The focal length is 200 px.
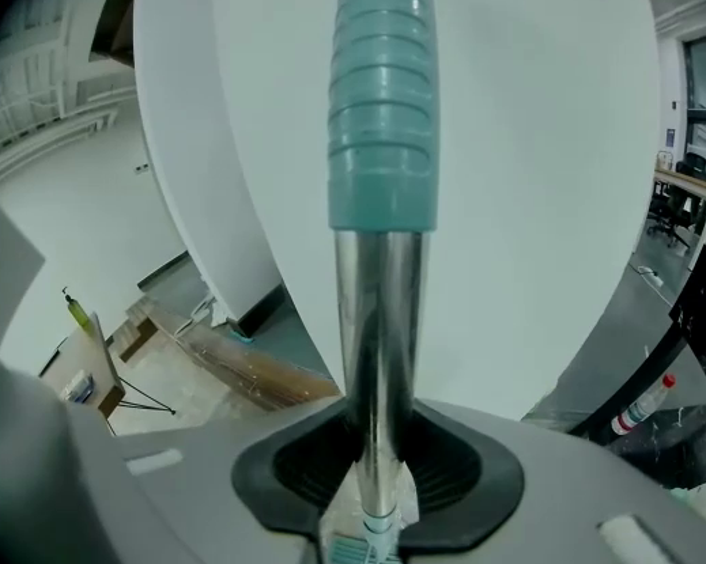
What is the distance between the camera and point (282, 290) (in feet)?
3.637

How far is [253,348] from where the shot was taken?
34.91 inches

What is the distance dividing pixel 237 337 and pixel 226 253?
42.8 centimetres

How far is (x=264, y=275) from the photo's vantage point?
1.007 meters

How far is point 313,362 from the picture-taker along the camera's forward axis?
76.0 centimetres

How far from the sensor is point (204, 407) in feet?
2.259

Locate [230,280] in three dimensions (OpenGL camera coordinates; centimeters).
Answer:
(-54.1, 1.0, -85.8)

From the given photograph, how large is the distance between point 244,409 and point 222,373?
0.797 feet

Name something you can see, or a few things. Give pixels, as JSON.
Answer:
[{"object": "handle", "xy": [378, 337]}, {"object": "teal grip", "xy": [378, 108]}]

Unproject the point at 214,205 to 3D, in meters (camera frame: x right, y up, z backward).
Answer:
(-0.557, 0.304, -0.737)

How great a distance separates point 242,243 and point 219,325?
0.539 meters

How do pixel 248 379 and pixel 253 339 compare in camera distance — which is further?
pixel 253 339

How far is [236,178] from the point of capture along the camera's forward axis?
78.7 centimetres

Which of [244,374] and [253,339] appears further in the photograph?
[253,339]

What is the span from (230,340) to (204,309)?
0.520m

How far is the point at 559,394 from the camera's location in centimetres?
38.2

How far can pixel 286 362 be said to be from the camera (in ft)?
2.584
